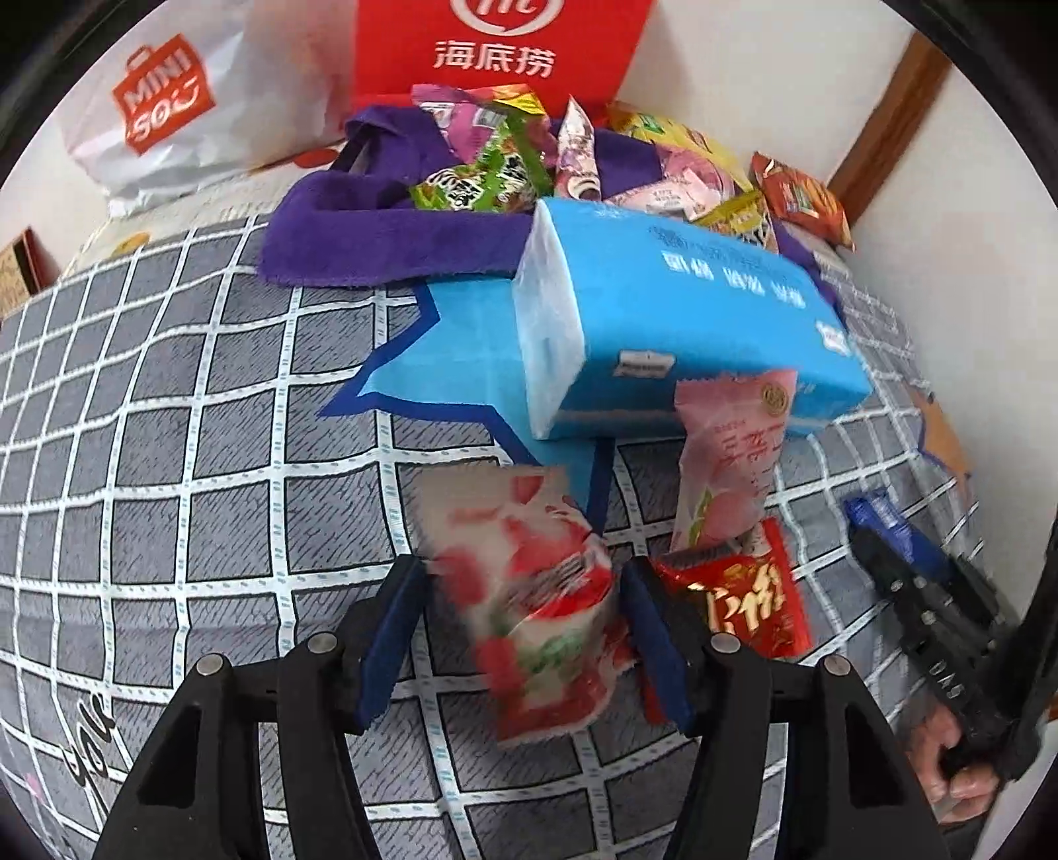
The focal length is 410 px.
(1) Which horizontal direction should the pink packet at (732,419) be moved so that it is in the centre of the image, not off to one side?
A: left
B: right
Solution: A
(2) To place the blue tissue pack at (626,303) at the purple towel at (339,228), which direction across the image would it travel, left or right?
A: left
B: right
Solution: A
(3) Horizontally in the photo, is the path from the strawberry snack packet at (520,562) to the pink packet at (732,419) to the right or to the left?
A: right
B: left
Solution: A
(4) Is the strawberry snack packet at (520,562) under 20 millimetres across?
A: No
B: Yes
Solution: A
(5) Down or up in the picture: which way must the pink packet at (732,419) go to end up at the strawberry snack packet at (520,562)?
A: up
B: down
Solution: B
